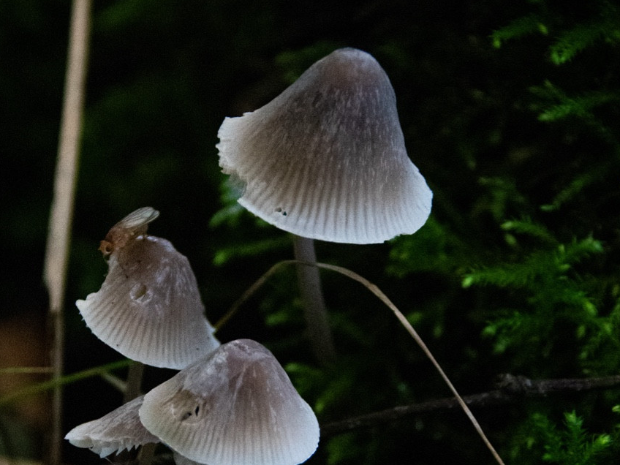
Q1. Determine the physical width of the tallest mushroom near x=327, y=169. (in inches) Return JSON.
A1. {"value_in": 0.9}

Q2. So how far away from us is the mushroom near x=155, y=337 in this picture? (in inches) Return JSON.
A2. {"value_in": 5.7}

